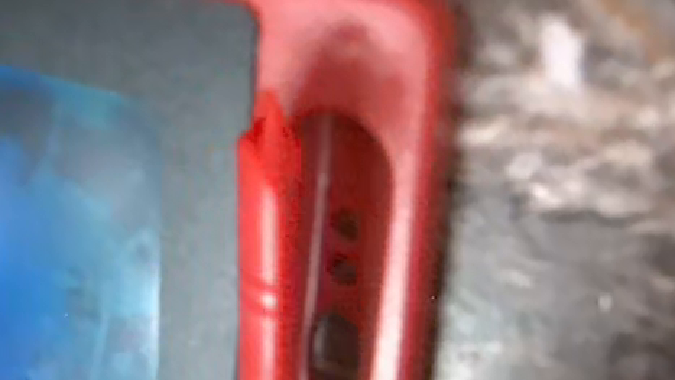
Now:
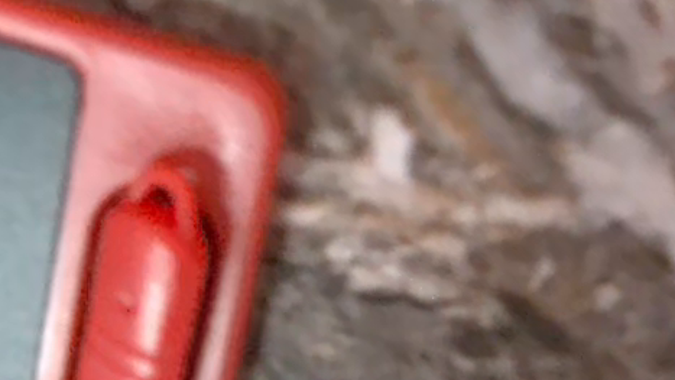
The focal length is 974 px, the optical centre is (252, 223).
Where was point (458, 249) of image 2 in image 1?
[644, 156]
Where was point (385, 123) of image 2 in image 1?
[553, 29]
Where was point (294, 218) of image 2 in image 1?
[470, 139]
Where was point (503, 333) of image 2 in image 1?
out of view
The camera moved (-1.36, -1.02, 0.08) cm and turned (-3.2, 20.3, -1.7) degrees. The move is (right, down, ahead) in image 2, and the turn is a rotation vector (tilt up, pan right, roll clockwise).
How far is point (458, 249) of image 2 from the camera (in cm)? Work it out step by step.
In image 1: (644, 156)
Lens distortion: small
Corrected for the turn = (644, 156) rotated by (3.2, -20.3, 1.7) degrees = (283, 113)
Shift in x = 283 - 458 = -175 px
Pixels from centre = 283 - 252 = 31 px
Depth = (focal length * move right - pixels from centre * move ahead) / shift = (974 * (-1.36) - 31 * 0.08) / (-175) = (-1324.64 - 2.48) / (-175) = -1327.12 / (-175) = 7.6 cm
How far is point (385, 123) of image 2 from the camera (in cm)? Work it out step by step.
In image 1: (553, 29)
Lens distortion: small, but non-square pixels can throw off triangulation
Depth ≈ 7.3 cm
